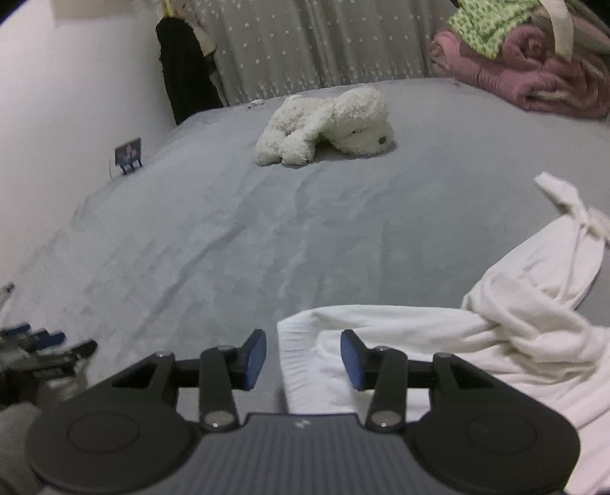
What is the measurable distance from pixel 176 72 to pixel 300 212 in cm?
223.0

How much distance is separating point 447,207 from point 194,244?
0.32m

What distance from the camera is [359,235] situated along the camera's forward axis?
0.966 feet

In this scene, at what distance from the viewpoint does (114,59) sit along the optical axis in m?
1.18

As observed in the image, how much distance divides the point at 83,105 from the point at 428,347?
186.4cm

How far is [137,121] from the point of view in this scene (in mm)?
1500

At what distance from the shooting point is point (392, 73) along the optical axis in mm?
1758

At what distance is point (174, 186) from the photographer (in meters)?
0.58

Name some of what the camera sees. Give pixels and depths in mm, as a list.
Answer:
- grey bed (267, 236): 331 mm

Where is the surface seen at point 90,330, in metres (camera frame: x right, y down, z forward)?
(-0.269, 0.078, 0.281)

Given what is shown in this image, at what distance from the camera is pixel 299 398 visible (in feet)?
0.54

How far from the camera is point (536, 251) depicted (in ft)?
0.70

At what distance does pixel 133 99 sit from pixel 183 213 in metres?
1.73

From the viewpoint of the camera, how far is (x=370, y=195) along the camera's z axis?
1.140 feet

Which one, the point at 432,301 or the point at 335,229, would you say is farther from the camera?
the point at 335,229

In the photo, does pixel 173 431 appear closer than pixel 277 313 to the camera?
Yes

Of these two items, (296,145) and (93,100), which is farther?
(93,100)

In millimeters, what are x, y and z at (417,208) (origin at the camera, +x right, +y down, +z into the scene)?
(133, -71, 309)
